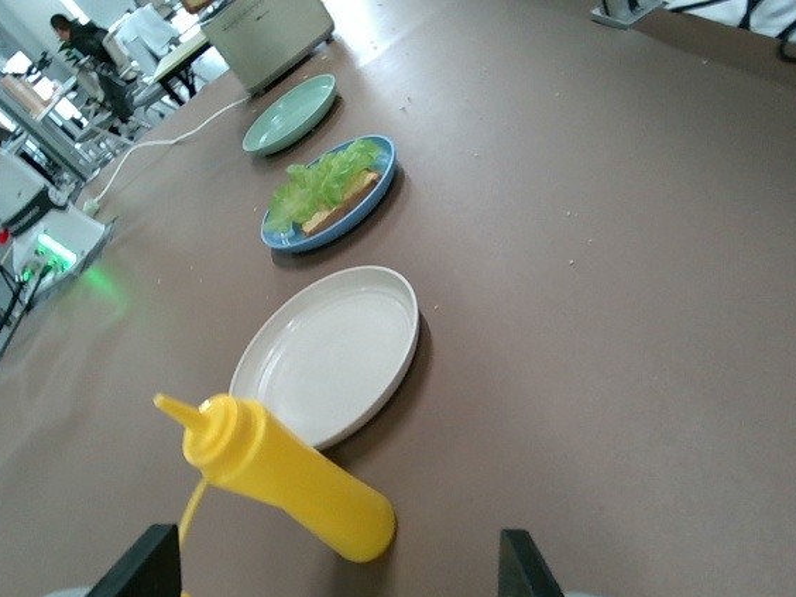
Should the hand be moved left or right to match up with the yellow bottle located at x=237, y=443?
left
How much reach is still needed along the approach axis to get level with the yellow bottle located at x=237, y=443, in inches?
3.9 in
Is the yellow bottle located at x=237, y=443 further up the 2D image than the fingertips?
yes
